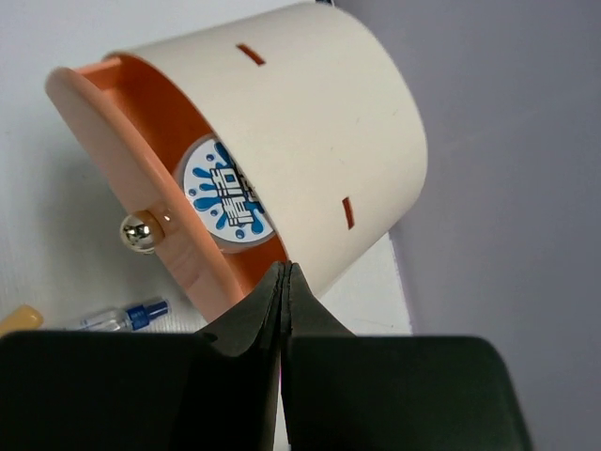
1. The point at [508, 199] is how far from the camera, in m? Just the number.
0.435
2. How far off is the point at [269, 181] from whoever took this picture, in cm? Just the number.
19.6
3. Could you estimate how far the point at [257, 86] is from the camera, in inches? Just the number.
8.2
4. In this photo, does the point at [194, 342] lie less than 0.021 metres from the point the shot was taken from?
No.
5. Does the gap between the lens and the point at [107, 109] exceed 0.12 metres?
Yes.
